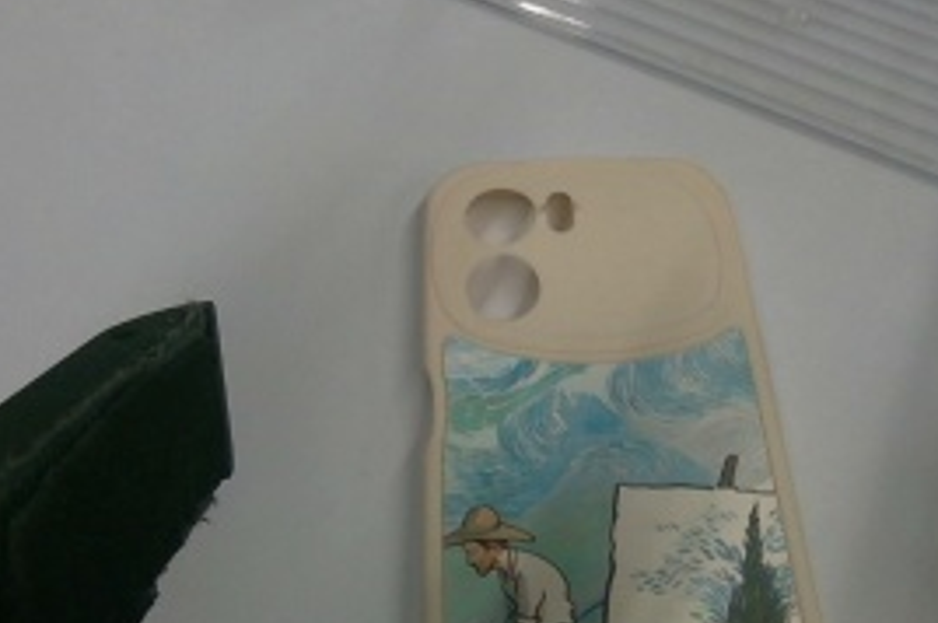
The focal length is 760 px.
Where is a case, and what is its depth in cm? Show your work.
Location: (600, 439)
Edge pixels: (432, 428), (778, 428)
Size in pixels = 778 − 432 = 346 px
True size ≈ 8.0 cm
Distance = focal length × true size ÷ size in pixels = 760 × 8.0 ÷ 346 = 17.6 cm
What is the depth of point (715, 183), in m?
0.210
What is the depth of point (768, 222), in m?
0.215
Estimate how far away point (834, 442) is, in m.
0.185
